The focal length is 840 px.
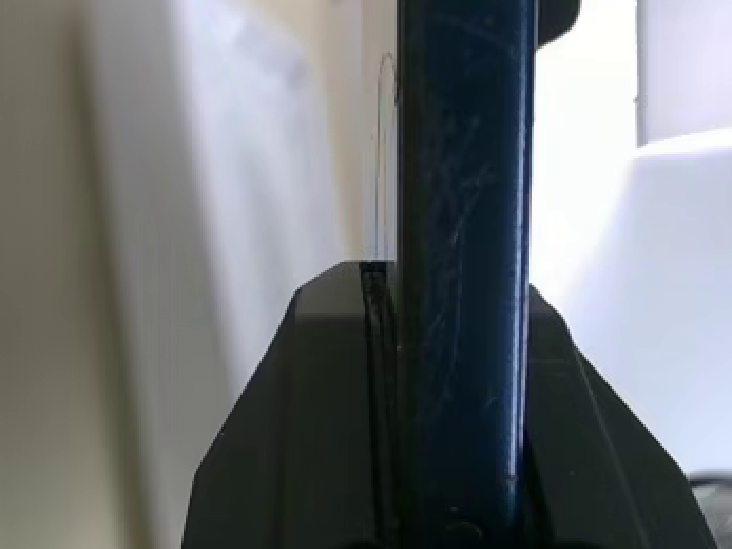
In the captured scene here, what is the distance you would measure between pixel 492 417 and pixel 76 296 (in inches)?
5.02

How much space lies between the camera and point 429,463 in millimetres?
62

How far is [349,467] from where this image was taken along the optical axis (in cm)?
6.7

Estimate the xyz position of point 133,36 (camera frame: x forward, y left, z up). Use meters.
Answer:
(0.195, 0.056, 0.057)

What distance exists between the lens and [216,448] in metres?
0.07

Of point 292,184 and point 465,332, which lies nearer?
point 465,332

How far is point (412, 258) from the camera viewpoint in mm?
61

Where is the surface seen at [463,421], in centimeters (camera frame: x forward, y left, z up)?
(6.2, -0.7, -1.1)

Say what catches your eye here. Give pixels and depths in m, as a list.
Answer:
- phone (465, 85): 0.060 m

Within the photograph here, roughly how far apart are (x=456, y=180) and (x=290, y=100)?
0.24 m

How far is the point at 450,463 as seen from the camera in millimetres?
62

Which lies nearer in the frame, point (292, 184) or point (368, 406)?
point (368, 406)

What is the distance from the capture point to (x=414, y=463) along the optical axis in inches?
2.45

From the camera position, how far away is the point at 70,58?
17.9 centimetres

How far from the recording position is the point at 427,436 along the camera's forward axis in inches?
2.44

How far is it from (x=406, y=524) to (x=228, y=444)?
0.02m

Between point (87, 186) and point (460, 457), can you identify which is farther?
point (87, 186)
